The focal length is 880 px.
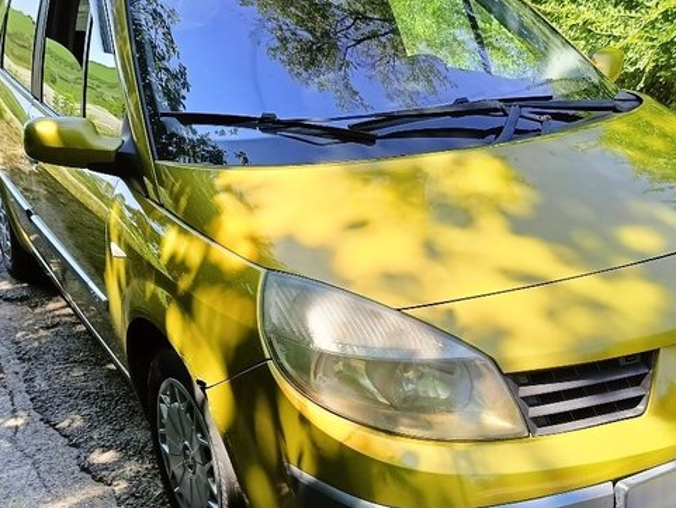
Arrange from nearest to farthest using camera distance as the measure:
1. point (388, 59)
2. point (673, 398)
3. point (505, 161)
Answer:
1. point (673, 398)
2. point (505, 161)
3. point (388, 59)

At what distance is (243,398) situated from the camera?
2019mm

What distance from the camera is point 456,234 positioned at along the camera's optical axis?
2.08 m

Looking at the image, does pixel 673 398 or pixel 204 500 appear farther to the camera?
pixel 204 500

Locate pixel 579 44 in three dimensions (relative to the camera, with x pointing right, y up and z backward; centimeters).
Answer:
(148, 128, -563)

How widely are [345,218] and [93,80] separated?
4.06 feet

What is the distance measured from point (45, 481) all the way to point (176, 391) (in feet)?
2.90

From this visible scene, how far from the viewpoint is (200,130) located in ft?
8.23

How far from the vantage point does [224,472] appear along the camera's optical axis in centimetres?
217

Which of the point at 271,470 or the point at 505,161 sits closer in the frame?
the point at 271,470

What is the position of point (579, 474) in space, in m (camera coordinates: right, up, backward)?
(0.50, -0.46, -1.82)

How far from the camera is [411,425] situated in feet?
6.05

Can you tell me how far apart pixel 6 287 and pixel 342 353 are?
10.9 ft

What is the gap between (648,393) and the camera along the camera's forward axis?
1.90 meters

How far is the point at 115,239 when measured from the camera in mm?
2700

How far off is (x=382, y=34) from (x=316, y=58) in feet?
0.98

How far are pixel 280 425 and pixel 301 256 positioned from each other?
392 mm

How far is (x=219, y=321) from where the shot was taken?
2.10 m

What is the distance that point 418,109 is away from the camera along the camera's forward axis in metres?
2.63

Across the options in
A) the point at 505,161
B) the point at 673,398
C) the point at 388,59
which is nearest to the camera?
the point at 673,398

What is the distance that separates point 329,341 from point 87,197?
1.41 m

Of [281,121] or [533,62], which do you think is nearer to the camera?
[281,121]

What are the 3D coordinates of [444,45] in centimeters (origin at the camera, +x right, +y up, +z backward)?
(35, 69, -302)
